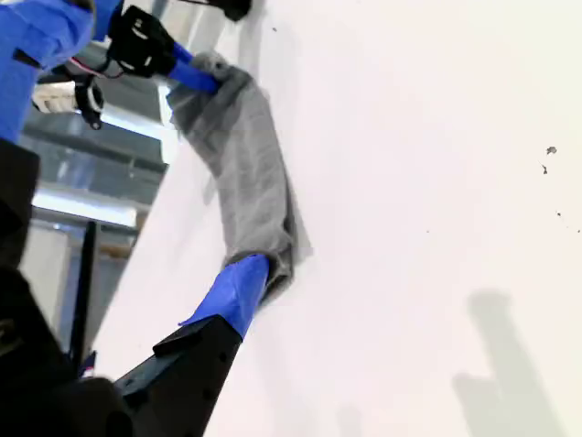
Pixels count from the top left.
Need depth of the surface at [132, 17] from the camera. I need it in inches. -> Approximately 17.1 inches.
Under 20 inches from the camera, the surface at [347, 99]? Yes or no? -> Yes.
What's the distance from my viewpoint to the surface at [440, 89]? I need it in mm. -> Approximately 232 millimeters.
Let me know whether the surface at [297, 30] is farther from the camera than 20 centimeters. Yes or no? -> Yes.
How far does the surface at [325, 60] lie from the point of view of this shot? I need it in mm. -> Approximately 344 millimeters.
